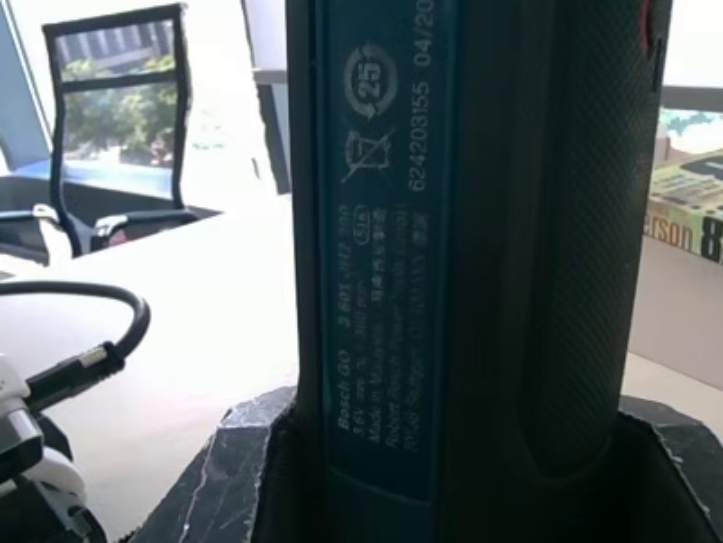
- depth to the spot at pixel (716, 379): 0.37 meters
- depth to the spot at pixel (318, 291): 0.07 meters
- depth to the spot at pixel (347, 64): 0.06 meters
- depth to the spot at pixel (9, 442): 0.19 meters
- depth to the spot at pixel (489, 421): 0.06 meters
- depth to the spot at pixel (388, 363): 0.07 meters
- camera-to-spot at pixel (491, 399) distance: 0.06 meters
